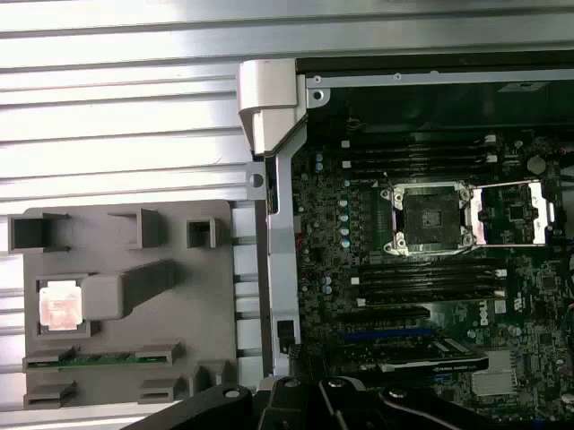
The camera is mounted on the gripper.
<question>I'm checking: the socket seen at (430, 219) further than 160 mm from the camera? Format: JSON</question>
<answer>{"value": true}</answer>
<question>From where this photo was taken, how far away is the spot at (451, 107)? Measure in mm. Format: JSON</question>
<answer>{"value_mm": 281}</answer>
<question>So how far away from us is the spot at (237, 171) in this picture? Measure in mm. Format: JSON</question>
<answer>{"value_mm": 382}</answer>
<question>The cpu seen at (61, 305): more than 150 mm from the lens or not? Format: JSON</question>
<answer>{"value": true}</answer>
<question>Work out how far the spot at (137, 244) is from the camera's viewpoint. Measure in mm. Format: JSON</question>
<answer>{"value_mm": 333}</answer>
<question>What distance separates the spot at (529, 306) from the camera? Measure in mm. Format: JSON</question>
<answer>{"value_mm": 366}</answer>
<question>Estimate how far from the lens the spot at (465, 202) is. Measure in mm. Format: JSON</question>
<answer>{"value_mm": 364}</answer>
